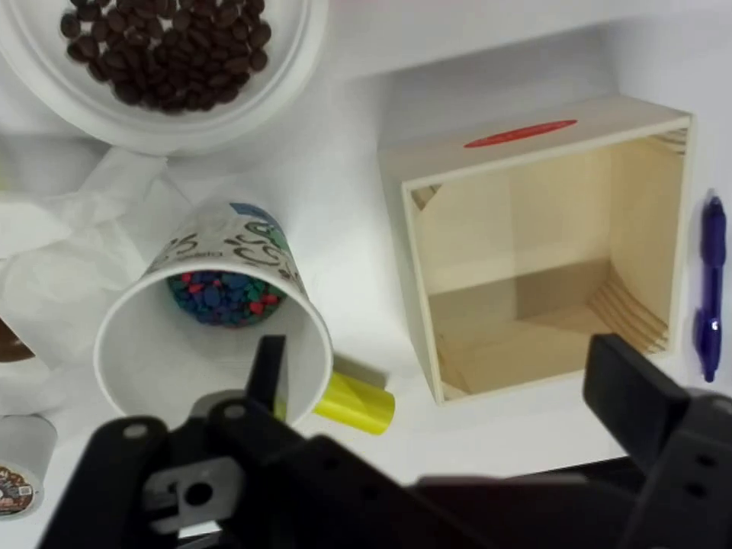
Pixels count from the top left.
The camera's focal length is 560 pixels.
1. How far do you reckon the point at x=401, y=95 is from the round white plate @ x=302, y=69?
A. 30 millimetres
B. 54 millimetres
B
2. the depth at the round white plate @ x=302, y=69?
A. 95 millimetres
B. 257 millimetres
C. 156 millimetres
B
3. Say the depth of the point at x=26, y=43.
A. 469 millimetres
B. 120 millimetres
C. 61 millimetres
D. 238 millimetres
D
